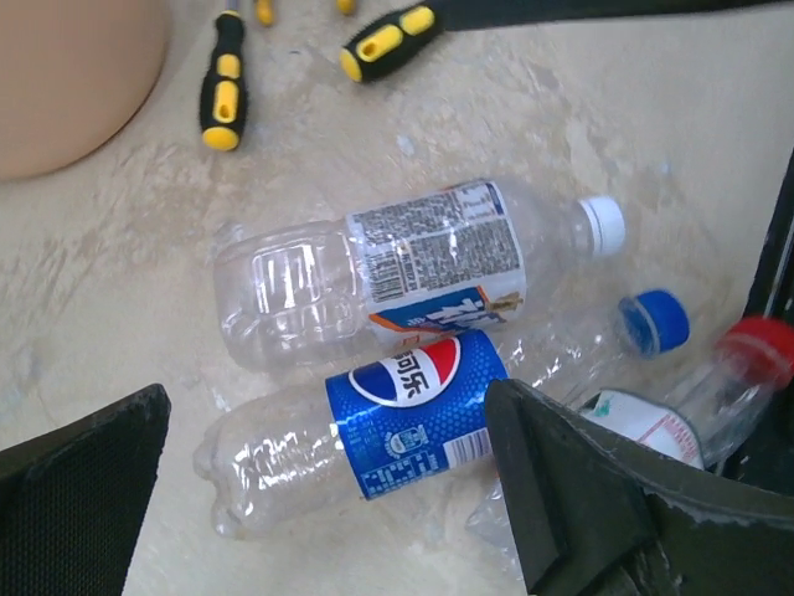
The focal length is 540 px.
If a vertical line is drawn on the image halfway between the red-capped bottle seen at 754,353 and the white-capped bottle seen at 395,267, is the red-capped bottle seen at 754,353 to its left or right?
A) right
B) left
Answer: A)
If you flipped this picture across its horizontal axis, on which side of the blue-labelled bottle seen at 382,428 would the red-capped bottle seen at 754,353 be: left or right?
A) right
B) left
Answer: A)
